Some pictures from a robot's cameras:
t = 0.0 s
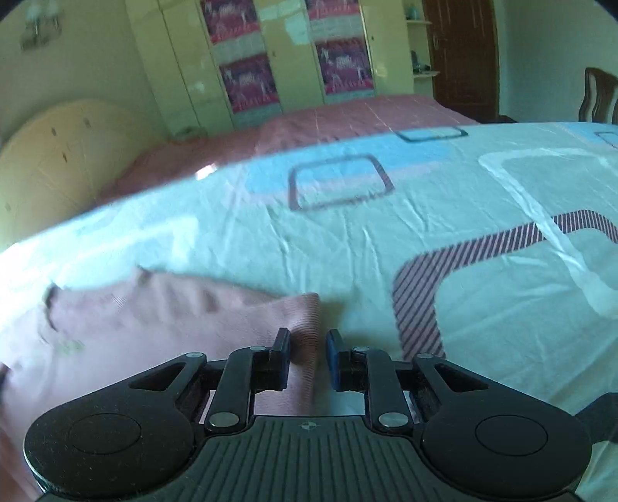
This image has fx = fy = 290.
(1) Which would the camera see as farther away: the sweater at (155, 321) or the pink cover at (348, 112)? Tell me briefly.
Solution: The pink cover.
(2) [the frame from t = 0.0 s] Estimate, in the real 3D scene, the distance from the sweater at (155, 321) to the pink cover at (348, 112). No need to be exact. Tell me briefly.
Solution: About 142 cm apart.
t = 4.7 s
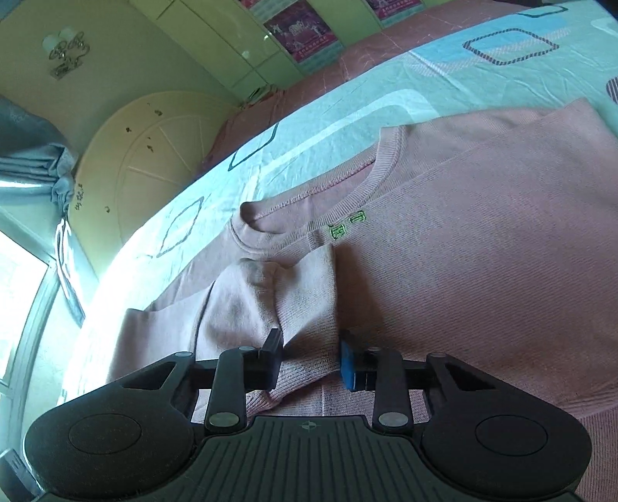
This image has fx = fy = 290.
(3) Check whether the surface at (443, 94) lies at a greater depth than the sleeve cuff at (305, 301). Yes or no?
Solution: yes
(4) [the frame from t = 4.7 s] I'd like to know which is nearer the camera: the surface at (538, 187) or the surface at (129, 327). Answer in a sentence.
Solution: Pretty sure it's the surface at (538, 187).
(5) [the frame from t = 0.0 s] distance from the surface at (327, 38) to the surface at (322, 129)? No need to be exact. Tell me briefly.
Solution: About 118 cm apart.
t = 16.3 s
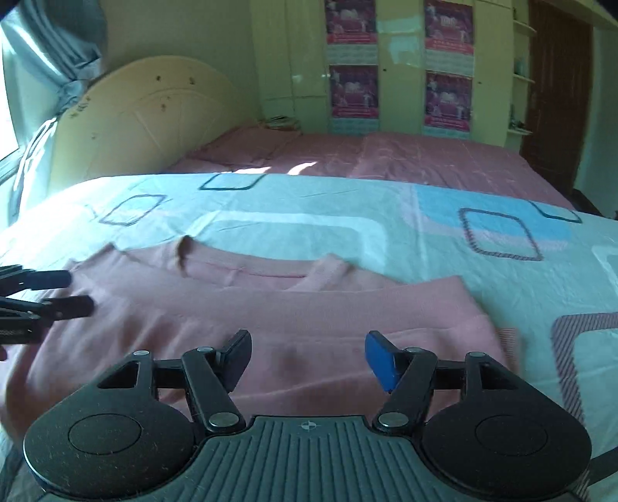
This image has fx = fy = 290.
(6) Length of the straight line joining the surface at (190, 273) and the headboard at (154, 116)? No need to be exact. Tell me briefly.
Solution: Estimated: 126 cm.
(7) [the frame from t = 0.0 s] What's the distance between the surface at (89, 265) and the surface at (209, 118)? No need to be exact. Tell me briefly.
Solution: Around 218 cm.
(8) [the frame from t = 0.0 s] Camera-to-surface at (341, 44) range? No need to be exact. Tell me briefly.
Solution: 166 cm or so.
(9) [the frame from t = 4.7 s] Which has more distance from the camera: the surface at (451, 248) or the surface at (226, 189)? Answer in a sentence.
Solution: My answer is the surface at (226, 189).
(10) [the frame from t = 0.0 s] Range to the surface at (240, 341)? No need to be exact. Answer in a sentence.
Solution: Its depth is about 16 cm.
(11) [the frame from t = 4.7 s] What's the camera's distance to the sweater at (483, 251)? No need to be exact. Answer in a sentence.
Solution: It's roughly 13 cm from the lens.
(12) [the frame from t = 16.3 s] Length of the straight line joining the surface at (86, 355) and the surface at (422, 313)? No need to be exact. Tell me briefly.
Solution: Around 29 cm, point to point.
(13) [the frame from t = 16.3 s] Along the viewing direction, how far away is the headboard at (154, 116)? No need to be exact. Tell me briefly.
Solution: About 110 cm.
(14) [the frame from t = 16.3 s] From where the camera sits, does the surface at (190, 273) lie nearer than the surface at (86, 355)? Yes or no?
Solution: no
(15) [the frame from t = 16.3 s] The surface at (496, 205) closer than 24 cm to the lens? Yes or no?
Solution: no
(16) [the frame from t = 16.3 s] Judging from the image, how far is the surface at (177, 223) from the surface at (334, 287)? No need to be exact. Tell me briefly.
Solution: Around 25 cm, point to point.
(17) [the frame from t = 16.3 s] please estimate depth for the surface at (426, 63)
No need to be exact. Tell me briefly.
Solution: Close to 162 cm.
